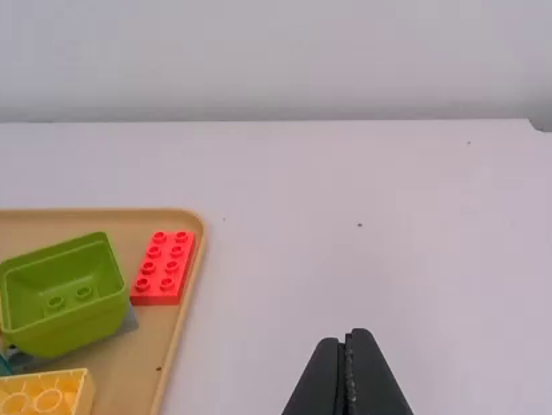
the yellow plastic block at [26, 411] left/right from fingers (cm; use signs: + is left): 15.9
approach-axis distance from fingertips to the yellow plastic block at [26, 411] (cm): 10.8
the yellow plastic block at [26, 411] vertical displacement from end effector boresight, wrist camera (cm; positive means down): 14.7
